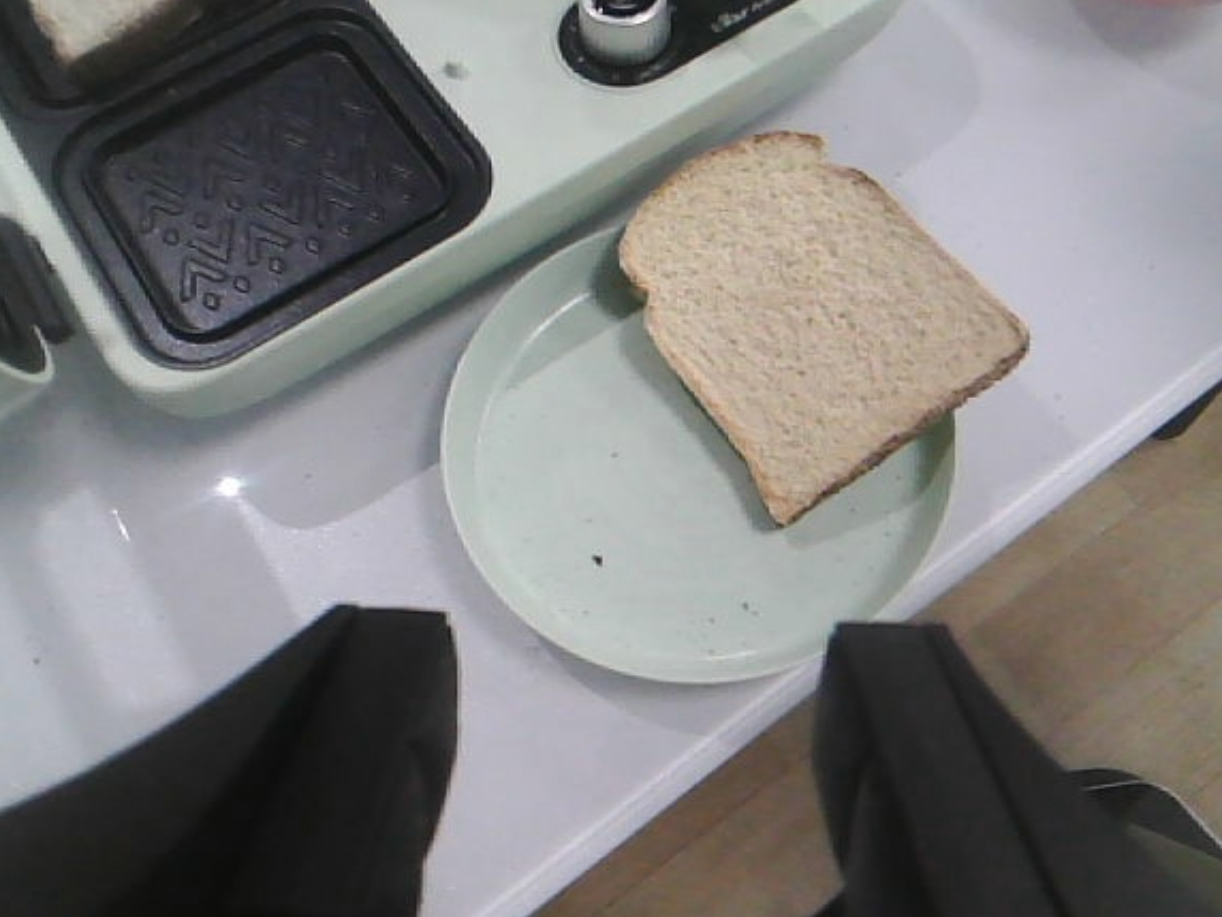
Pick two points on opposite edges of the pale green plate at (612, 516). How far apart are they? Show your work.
Actual span ≈ 17.5 cm
Edges: (460, 366), (882, 605)
Span in the image = √((882 - 460)² + (605 - 366)²) = 485 px
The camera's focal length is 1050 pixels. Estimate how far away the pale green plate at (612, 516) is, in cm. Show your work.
Distance = focal length × actual span / span in the image = 1050 × 17.5 / 485 = 37.9 cm
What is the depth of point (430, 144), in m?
0.38
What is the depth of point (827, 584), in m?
0.37
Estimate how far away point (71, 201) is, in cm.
37.9
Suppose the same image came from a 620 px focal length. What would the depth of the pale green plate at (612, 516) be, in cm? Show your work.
Distance = focal length × actual span / span in the image = 620 × 17.5 / 485 = 22.4 cm
